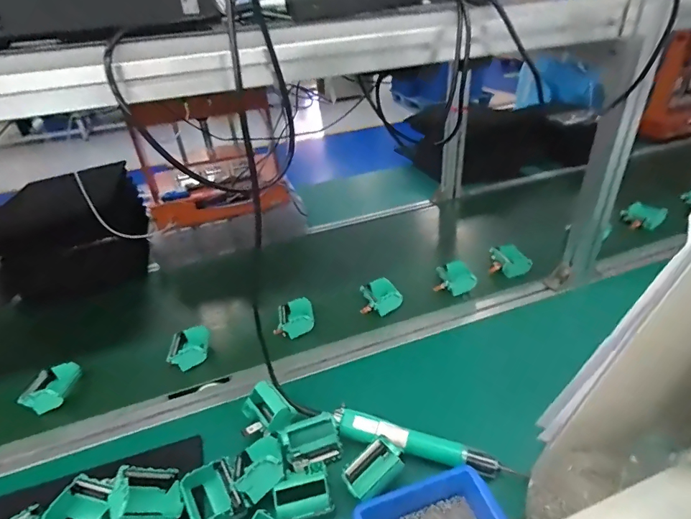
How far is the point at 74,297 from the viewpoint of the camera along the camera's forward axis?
97.5 centimetres

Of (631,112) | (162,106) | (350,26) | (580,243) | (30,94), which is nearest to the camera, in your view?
(30,94)

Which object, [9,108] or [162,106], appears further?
[162,106]

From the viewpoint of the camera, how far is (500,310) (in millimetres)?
764

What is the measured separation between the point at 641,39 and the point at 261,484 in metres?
0.776

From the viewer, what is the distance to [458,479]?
466 millimetres

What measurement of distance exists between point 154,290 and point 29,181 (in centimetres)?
45.1

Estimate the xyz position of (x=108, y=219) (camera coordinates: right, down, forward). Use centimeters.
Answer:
(-58.3, -9.8, 99.1)

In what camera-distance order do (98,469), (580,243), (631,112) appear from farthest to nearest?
1. (580,243)
2. (631,112)
3. (98,469)

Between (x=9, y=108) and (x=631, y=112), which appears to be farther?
(x=631, y=112)

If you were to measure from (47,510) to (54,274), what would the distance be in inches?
25.45

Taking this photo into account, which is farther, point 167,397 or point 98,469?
point 167,397

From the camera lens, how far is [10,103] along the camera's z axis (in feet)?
1.292

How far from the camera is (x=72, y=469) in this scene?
55.1 centimetres

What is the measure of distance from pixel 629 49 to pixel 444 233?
599 mm

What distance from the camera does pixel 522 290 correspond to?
0.806 meters

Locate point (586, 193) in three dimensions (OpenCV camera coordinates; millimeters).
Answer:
(427, -116, 714)

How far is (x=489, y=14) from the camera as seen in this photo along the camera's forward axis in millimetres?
522

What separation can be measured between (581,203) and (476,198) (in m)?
0.491

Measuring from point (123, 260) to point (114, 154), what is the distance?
14.83 inches

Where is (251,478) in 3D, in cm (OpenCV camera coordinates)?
(-11.0, 25.4, 46.9)

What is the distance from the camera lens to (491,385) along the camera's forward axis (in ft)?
2.503

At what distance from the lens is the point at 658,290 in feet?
1.017
